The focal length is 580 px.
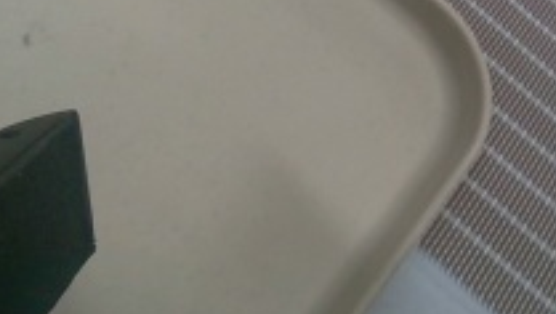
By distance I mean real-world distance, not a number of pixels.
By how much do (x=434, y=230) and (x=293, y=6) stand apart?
0.076m

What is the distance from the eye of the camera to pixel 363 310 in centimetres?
14.0

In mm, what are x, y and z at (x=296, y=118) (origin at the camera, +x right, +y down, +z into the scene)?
(5, -11, 161)

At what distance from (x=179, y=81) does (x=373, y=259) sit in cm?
7.0

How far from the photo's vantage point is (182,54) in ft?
0.522

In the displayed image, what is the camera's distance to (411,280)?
158mm

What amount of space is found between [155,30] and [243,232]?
60 millimetres

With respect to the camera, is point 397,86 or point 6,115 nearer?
point 6,115

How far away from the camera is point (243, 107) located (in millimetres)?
159

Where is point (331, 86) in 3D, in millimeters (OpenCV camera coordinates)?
(15, -20, 165)

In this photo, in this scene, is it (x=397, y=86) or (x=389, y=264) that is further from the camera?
(x=397, y=86)

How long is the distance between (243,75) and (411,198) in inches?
2.25

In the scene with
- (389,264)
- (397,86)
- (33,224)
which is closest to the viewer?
(33,224)

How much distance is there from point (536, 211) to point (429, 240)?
1.44 inches

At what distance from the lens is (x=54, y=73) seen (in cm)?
15.2

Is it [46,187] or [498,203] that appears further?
[498,203]

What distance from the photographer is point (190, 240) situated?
0.487ft

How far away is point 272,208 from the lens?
15.4 cm

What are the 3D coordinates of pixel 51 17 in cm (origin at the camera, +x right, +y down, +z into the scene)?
(-6.0, -3.7, 15.5)

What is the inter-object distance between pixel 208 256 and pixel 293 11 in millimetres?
73

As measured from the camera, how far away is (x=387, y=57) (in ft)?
0.556

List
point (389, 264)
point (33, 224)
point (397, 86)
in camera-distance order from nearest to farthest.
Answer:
point (33, 224) < point (389, 264) < point (397, 86)

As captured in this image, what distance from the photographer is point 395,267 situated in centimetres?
14.4
